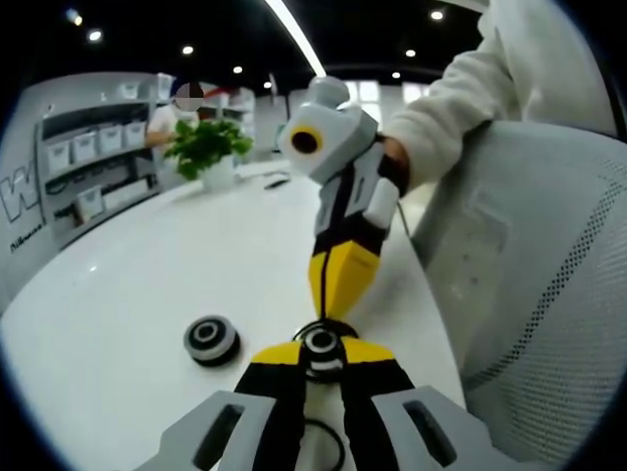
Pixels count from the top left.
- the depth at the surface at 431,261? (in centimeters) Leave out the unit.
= 24.6
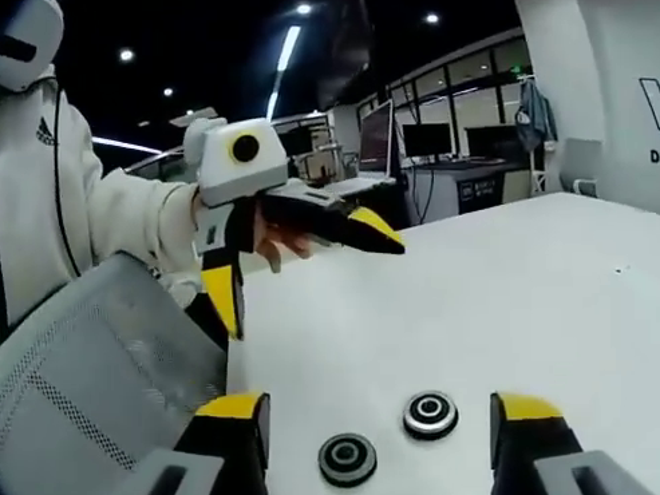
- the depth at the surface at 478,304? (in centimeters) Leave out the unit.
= 32.3
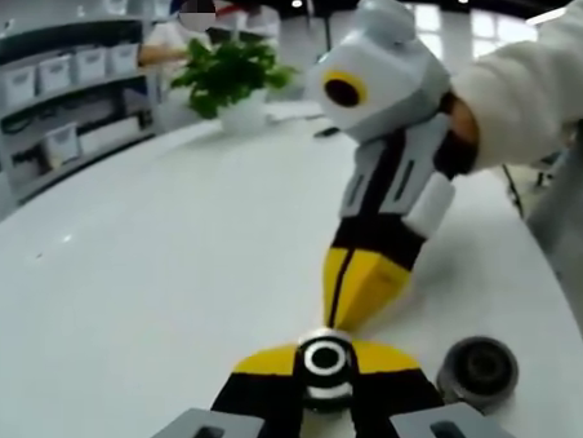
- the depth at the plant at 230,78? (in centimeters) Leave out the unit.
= 65.9
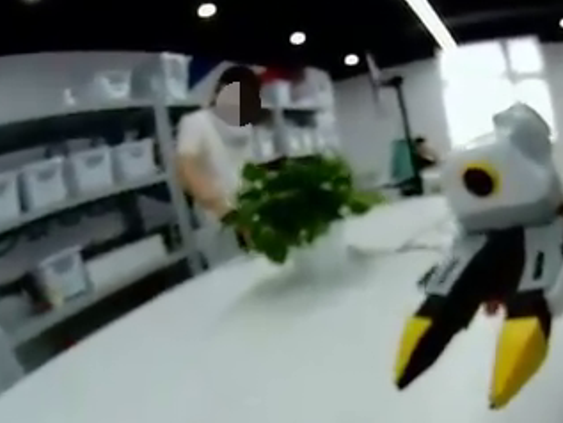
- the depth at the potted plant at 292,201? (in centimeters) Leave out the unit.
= 82.5
